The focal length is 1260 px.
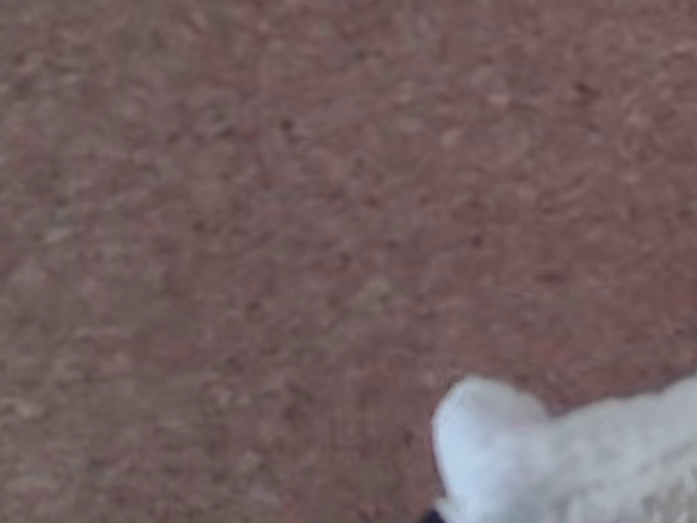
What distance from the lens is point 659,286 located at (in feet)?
0.374

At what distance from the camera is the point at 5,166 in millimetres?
107

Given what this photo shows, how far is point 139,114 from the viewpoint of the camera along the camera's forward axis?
0.349 ft

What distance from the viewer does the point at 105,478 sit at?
11.7 centimetres

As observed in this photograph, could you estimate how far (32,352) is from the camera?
0.113 m

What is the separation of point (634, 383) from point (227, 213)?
0.042 meters

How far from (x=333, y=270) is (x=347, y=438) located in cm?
1.7

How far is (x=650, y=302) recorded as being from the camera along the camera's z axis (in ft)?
0.375

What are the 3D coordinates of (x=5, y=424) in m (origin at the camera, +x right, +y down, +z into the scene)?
(-0.034, 0.015, 0.115)

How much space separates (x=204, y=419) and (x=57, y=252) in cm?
2.1

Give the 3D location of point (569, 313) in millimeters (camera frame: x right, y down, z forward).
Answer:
(20, 5, 114)

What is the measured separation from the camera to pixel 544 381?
0.116 metres

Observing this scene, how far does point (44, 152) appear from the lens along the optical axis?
107mm

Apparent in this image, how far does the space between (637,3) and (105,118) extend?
0.156 ft

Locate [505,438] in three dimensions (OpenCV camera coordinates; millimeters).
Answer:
(14, 16, 112)

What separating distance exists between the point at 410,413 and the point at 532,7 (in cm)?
3.9

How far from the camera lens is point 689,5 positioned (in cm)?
10.6
